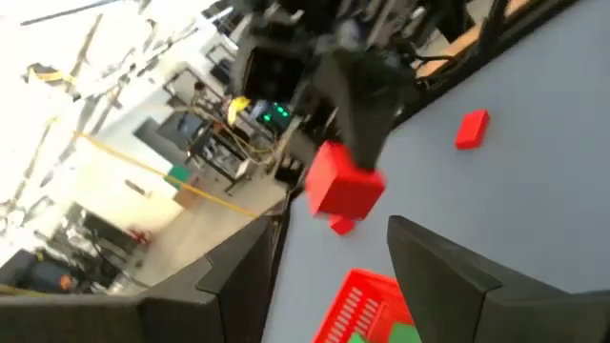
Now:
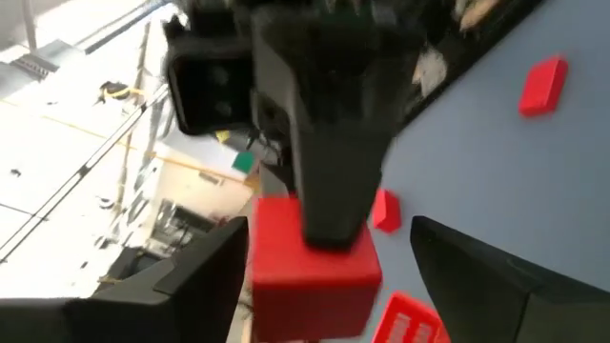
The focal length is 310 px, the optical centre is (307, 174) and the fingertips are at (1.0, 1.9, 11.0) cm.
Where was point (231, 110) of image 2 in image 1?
[275, 90]
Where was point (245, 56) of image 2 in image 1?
[298, 59]
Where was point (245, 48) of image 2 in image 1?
[300, 54]
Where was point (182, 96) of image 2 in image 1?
[249, 73]
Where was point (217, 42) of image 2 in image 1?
[284, 46]
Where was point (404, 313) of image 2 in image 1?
[357, 288]
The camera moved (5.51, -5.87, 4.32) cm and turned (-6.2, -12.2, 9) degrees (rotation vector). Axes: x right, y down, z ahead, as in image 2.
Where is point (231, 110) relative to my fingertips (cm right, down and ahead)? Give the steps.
Same point in image 1: (275, 90)
Lens distortion: small
With the camera's turn undone = (275, 90) rotated by (6.2, 12.2, -9) degrees = (325, 54)
Shift in x = 325 - 231 = 94 px
Pixels from centre = 325 - 307 = 18 px
Depth = (focal length * move right - pixels from centre * move ahead) / shift = (310 * 5.51 - 18 * 4.32) / 94 = (1708.1 - 77.76) / 94 = 1630.34 / 94 = 17.3 cm
Right of the camera = (x - centre x) * depth / focal length = (231 - 307) * 17.3 / 310 = -4.2 cm
Down from the camera = (y - centre y) * depth / focal length = (110 - 174) * 17.3 / 310 = -3.6 cm
Offset = (right, down, depth) - fingertips = (-4.2, -3.6, 17.3) - (1.0, 1.9, 11.0) = (-5.2, -5.5, 6.3) cm
Would closing now pinch that exact spot? no
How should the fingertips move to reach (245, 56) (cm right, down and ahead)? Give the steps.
Same point in image 1: (298, 59)
Lens distortion: small
With the camera's turn undone = (298, 59) rotated by (6.2, 12.2, -9) degrees = (344, 15)
Shift in x = 344 - 245 = 99 px
Pixels from centre = 344 - 307 = 37 px
Depth = (focal length * move right - pixels from centre * move ahead) / shift = (310 * 5.51 - 37 * 4.32) / 99 = (1708.1 - 159.84) / 99 = 1548.26 / 99 = 15.6 cm
Right of the camera = (x - centre x) * depth / focal length = (245 - 307) * 15.6 / 310 = -3.1 cm
Down from the camera = (y - centre y) * depth / focal length = (56 - 174) * 15.6 / 310 = -5.9 cm
Offset = (right, down, depth) - fingertips = (-3.1, -5.9, 15.6) - (1.0, 1.9, 11.0) = (-4.1, -7.8, 4.6) cm
Would closing now pinch that exact spot? no
